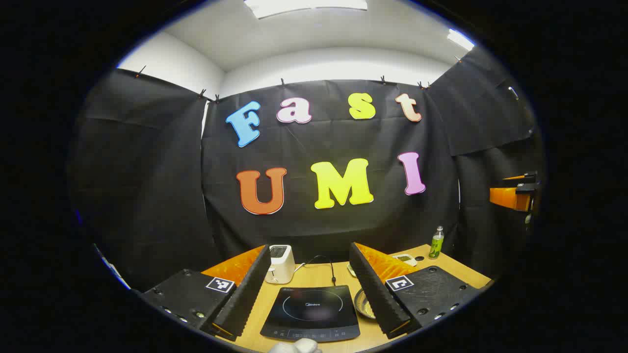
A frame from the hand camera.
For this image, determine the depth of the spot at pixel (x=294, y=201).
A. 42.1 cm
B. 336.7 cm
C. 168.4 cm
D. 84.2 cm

D

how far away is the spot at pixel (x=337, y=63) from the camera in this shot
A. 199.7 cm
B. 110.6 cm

B

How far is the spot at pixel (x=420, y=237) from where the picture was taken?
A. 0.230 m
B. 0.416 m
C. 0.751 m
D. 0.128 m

C

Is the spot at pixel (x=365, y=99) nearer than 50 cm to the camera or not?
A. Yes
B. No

B

